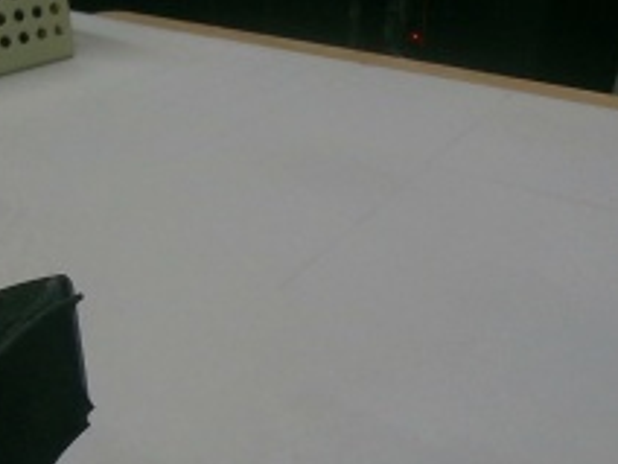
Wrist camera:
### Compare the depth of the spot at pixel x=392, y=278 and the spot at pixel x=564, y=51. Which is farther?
The spot at pixel x=564, y=51

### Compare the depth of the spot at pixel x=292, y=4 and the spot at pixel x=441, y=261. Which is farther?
The spot at pixel x=292, y=4

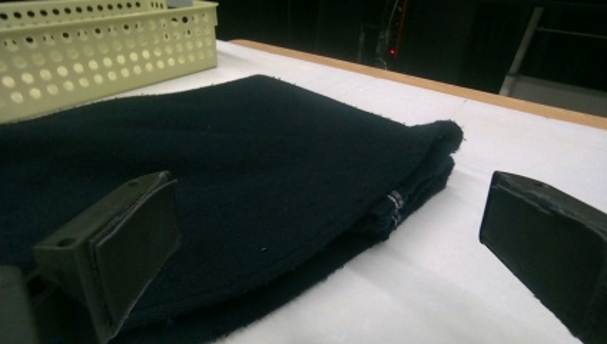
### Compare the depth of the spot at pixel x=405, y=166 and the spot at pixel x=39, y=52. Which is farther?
The spot at pixel x=39, y=52

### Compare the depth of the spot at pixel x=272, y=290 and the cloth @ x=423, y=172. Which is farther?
The cloth @ x=423, y=172

